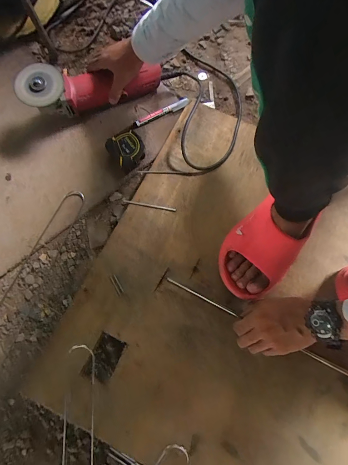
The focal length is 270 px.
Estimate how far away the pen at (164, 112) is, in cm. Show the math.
Opposite edges: (135, 125), (189, 100)
True size parallel to the image plane ≈ 13.2 cm
Size in the image = √((189 − 135)² + (125 − 100)²) = 60 px
Depth = focal length × true size / size in the image = 270 × 13.2 / 60 = 59.4 cm
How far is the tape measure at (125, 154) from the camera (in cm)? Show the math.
Opposite edges: (117, 134), (137, 167)
True size parallel to the image plane ≈ 8.0 cm
Size in the image = √((137 − 117)² + (167 − 134)²) = 39 px
Depth = focal length × true size / size in the image = 270 × 8.0 / 39 = 55.4 cm
